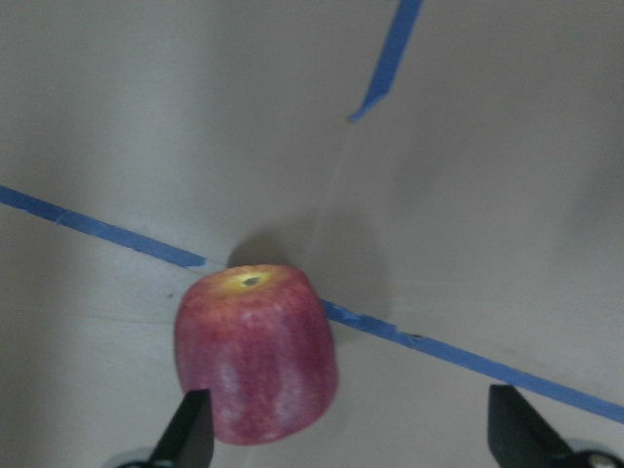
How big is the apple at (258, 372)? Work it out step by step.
True size ≈ 8.2 cm
Edge pixels: (237, 267), (272, 440)
Size in the image = sqrt((272 - 237)^2 + (440 - 267)^2) = 177 px
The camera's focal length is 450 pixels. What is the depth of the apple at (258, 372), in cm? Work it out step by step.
Depth = focal length * true size / size in the image = 450 * 8.2 / 177 = 20.8 cm
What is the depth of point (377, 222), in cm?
23.0
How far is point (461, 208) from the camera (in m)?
0.224
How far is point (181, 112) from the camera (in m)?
0.224
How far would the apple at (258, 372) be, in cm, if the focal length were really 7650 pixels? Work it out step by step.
Depth = focal length * true size / size in the image = 7650 * 8.2 / 177 = 354.4 cm
